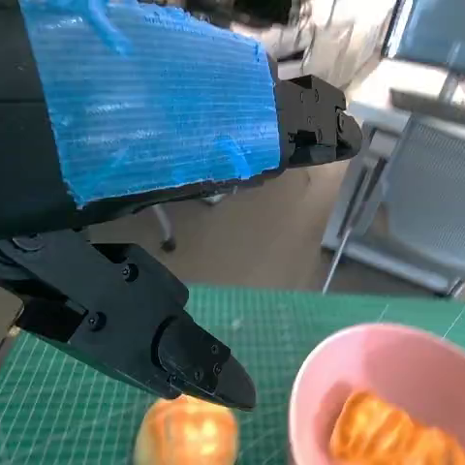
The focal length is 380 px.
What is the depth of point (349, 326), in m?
0.440
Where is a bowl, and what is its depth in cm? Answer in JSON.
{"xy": [401, 358], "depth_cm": 33.5}
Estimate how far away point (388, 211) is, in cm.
96.8
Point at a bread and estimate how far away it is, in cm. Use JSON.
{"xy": [391, 436], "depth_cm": 28.0}
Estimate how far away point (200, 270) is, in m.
1.259
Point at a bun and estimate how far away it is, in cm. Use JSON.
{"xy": [188, 432], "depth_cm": 26.1}
